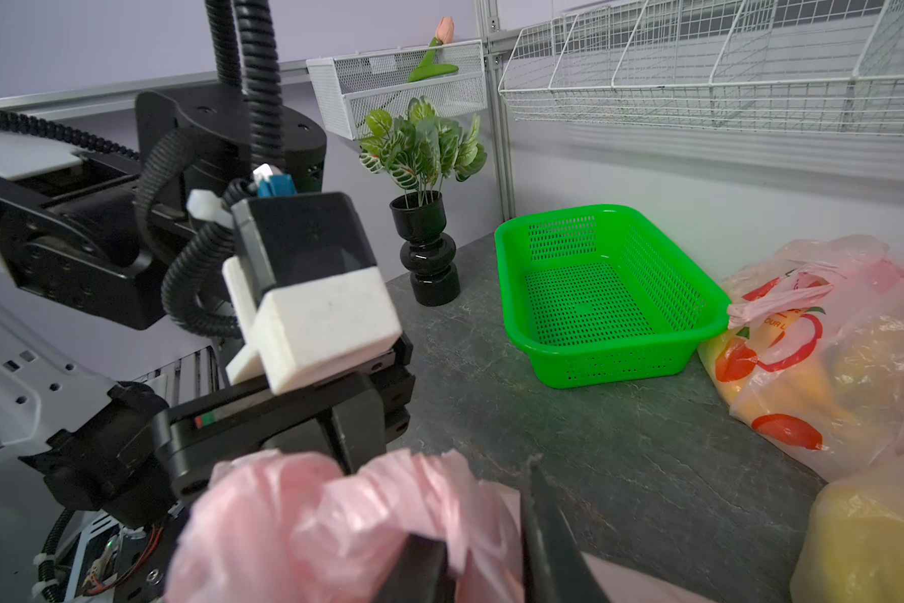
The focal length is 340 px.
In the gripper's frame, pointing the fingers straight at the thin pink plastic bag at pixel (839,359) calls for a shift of 31.1 cm to the right and 9.4 cm down.
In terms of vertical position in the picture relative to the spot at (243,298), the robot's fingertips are further down.
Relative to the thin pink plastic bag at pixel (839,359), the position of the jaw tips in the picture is lower.
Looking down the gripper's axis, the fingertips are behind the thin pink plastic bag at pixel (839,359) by 18.5 cm.
